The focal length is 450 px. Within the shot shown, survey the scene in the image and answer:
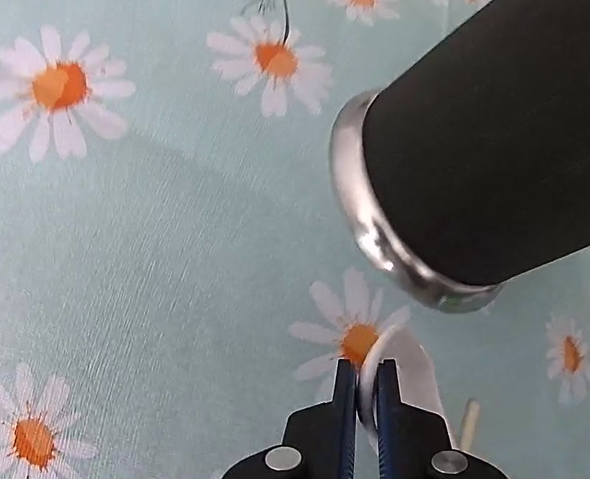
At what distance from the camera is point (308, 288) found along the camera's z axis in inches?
6.29

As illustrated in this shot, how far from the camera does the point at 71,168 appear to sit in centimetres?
13.3

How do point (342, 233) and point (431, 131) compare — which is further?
point (342, 233)

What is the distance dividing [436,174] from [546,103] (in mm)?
49

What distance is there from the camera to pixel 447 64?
145 millimetres

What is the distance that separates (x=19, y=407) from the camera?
10.1 cm

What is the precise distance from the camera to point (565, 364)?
8.69 inches

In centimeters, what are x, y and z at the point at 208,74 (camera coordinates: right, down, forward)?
(-3.7, -6.7, 17.4)

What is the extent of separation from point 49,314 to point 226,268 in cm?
6.0

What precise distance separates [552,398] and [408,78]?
0.18 metres

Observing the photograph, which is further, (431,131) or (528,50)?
(431,131)

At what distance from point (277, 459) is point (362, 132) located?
5.64 inches

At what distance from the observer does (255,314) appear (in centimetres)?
14.7

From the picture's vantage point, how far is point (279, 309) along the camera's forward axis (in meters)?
0.15

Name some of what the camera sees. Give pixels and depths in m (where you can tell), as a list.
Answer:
- daisy tablecloth (93, 229): 0.131 m
- black utensil cup (577, 90): 0.103 m
- white spoon (410, 368)

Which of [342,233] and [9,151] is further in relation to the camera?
[342,233]

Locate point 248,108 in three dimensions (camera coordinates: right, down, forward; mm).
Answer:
(-20, -53, 177)

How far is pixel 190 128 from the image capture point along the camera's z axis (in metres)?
0.16
